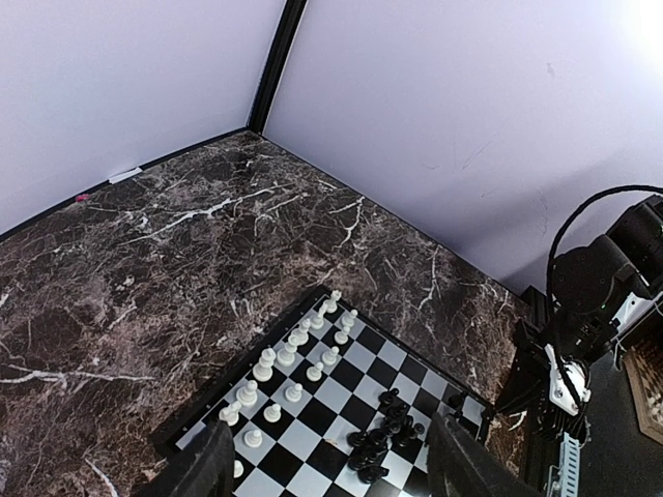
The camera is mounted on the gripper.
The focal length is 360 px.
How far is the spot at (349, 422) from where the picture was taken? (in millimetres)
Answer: Depth: 324 millimetres.
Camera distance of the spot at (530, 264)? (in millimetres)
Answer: Maybe 661 millimetres.
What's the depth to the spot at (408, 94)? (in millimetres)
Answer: The camera is 630 millimetres from the spot at (408, 94).
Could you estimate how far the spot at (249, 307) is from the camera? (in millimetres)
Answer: The camera is 409 millimetres from the spot at (249, 307).
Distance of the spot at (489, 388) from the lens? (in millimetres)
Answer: 436 millimetres from the camera.
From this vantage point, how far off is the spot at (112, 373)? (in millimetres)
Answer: The spot at (112, 373) sits about 289 millimetres away.
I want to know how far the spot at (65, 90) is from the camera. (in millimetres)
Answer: It's about 340 millimetres away.
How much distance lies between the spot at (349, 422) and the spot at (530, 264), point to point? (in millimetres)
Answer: Roughly 550 millimetres.
